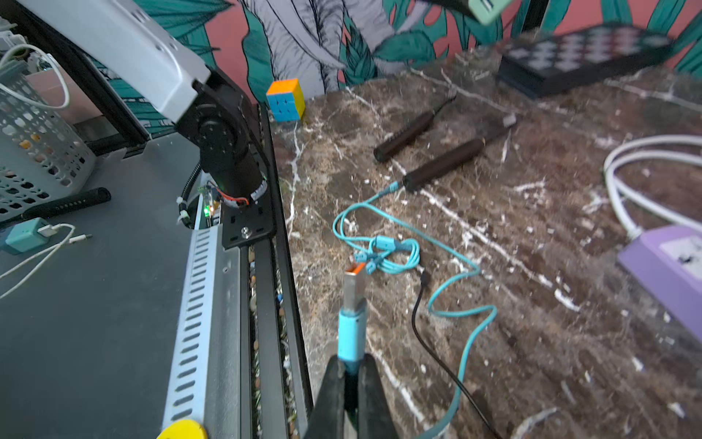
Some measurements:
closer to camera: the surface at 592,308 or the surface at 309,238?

the surface at 592,308

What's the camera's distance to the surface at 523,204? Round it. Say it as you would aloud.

thirty centimetres

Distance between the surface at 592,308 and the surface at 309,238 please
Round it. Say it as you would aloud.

twenty-nine centimetres

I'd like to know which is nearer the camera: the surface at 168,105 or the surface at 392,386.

the surface at 392,386

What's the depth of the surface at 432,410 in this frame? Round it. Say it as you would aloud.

twenty centimetres

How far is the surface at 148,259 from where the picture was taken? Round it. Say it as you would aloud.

thirty-four centimetres

